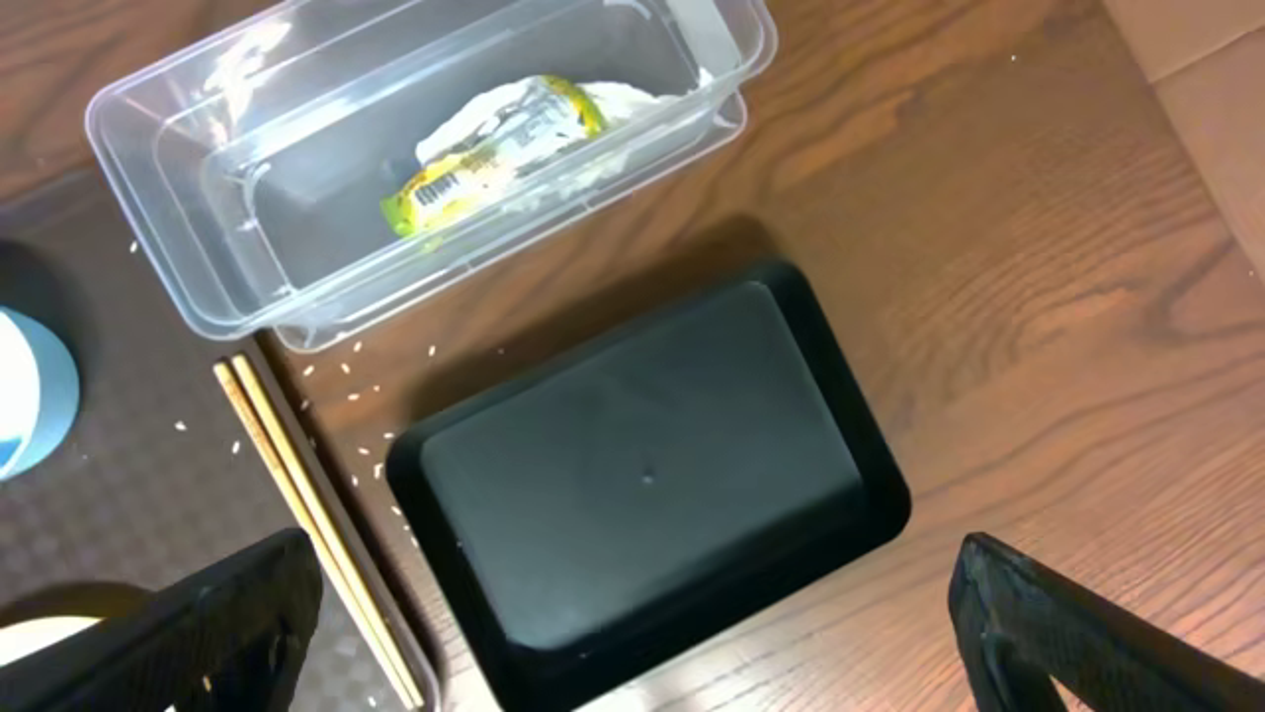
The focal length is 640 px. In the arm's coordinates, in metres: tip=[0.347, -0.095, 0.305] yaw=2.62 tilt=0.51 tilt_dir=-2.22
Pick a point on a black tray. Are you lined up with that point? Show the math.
Black tray: pixel (661, 481)
Spot straight below the gripper: (594, 448)
Error right in the picture ≈ 0.042 m
Error up in the picture ≈ -0.021 m
Picture right, in the arm's axes = (cos(yaw), sin(yaw)) = (cos(2.62), sin(2.62)) = (-0.867, 0.498)
Picture up, in the arm's axes = (-sin(yaw), cos(yaw)) = (-0.498, -0.867)
Move = error right · picture right + error up · picture up = 0.042 · (-0.867, 0.498) + (-0.021) · (-0.498, -0.867) = (-0.026, 0.039) m
Target = tip + move = (0.347, -0.095) + (-0.026, 0.039) = (0.321, -0.056) m
Length of the move = √((-0.026)² + 0.039²) = 0.047 m
Lined up (within 0.02 m)? 0.047 ≥ 0.02, so no
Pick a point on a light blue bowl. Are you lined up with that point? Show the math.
Light blue bowl: pixel (36, 364)
Spot straight below the gripper: (594, 448)
Error right in the picture ≈ -0.305 m
Error up in the picture ≈ 0.047 m
Picture right, in the arm's axes = (cos(yaw), sin(yaw)) = (cos(2.62), sin(2.62)) = (-0.867, 0.498)
Picture up, in the arm's axes = (-sin(yaw), cos(yaw)) = (-0.498, -0.867)
Move = error right · picture right + error up · picture up = -0.305 · (-0.867, 0.498) + 0.047 · (-0.498, -0.867) = (0.241, -0.193) m
Target = tip + move = (0.347, -0.095) + (0.241, -0.193) = (0.588, -0.288) m
Length of the move = √(0.241² + (-0.193)²) = 0.309 m
Lined up (within 0.02 m)? 0.309 ≥ 0.02, so no
